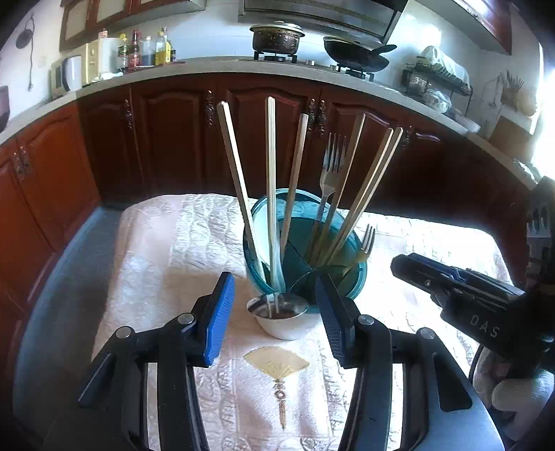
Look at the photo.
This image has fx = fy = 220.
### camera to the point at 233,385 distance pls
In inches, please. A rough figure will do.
Maybe 7 inches.

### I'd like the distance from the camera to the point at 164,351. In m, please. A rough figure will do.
Depth: 0.06 metres.

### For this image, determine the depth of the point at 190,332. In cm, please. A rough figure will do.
I'd say 7 centimetres.

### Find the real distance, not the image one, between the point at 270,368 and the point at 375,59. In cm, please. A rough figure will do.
My estimate is 112 centimetres.

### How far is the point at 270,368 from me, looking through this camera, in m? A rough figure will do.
Estimated at 0.21 metres.

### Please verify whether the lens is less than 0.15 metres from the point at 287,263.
no

